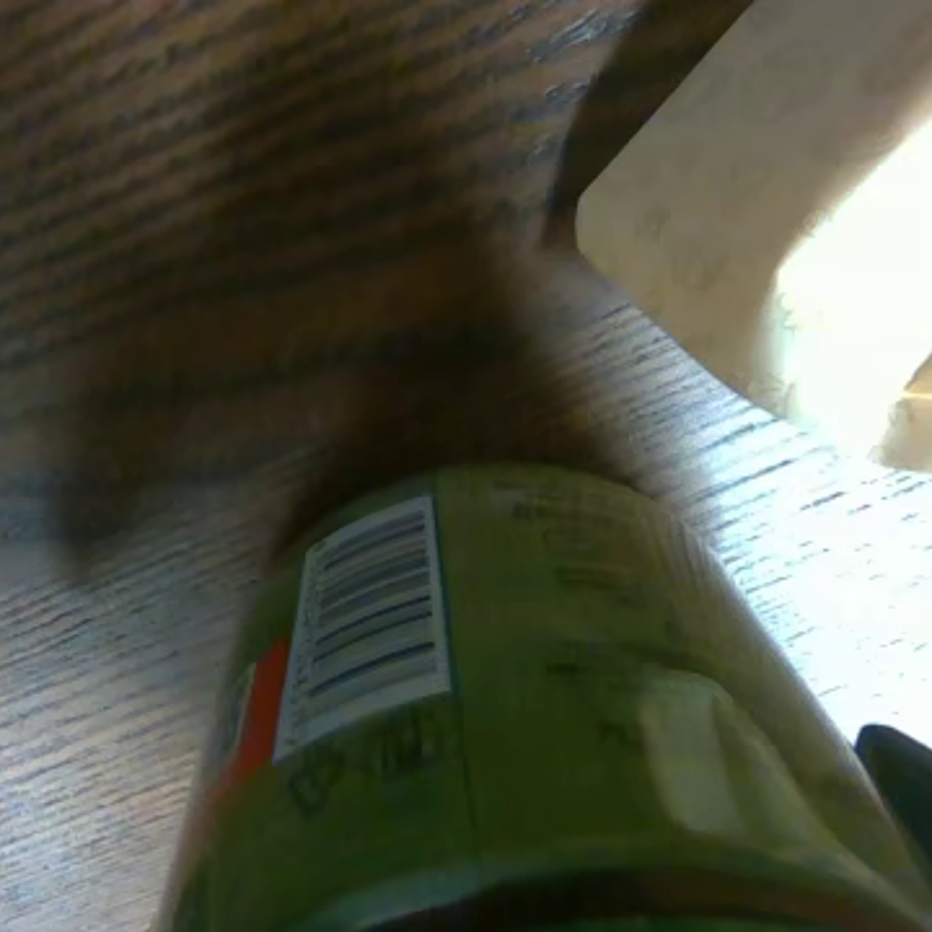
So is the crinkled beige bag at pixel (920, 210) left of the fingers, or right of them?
Right.
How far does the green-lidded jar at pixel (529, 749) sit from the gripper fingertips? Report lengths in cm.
4.3 centimeters.
